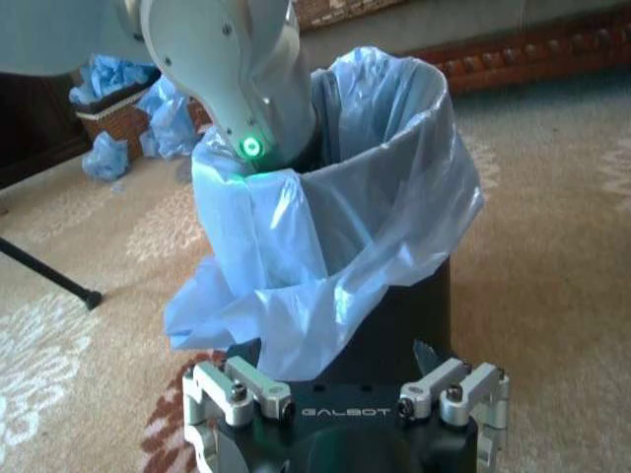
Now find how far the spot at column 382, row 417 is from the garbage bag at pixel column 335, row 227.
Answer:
102mm.
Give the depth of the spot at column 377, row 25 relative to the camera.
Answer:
754mm.
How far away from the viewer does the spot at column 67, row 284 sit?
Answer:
651mm.
